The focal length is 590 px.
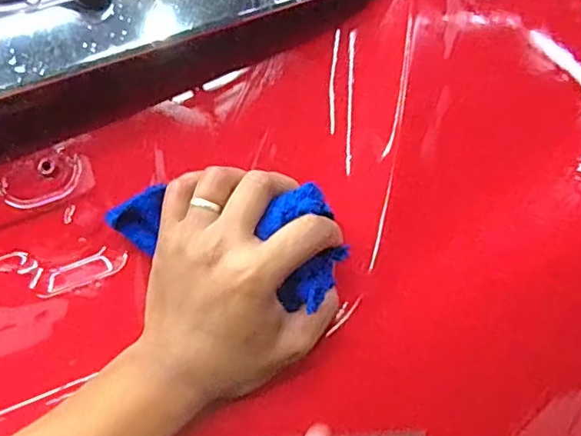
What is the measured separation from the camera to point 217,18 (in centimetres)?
40.0

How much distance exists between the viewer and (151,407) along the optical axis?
1.051 feet

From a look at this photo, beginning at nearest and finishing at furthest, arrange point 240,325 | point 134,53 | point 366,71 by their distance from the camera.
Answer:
point 240,325
point 134,53
point 366,71

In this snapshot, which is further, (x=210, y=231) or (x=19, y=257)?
(x=19, y=257)

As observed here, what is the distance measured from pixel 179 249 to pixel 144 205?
2.15 inches

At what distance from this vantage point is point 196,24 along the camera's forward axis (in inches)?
15.56

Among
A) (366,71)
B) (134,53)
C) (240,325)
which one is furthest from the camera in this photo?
(366,71)

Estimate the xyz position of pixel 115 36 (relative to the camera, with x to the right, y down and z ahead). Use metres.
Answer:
(-0.118, -0.122, 0.378)

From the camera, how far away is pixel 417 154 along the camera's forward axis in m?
0.44

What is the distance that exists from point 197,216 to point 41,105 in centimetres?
15.7

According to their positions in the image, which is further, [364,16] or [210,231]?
[364,16]

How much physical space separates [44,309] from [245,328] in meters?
0.15

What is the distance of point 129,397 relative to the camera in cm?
32.0

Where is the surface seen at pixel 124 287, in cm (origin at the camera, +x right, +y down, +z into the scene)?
(-11.7, 4.8, 40.0)

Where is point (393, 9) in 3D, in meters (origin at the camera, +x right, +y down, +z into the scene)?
(0.078, -0.162, 0.462)

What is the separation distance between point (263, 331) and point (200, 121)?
172mm

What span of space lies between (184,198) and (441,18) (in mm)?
252

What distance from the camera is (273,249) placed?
1.094 feet

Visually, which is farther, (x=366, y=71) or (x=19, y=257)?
(x=366, y=71)

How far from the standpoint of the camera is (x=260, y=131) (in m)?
0.44

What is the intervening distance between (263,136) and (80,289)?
0.17 m

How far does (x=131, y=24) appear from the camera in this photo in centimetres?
38.0

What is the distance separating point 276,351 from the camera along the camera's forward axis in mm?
351
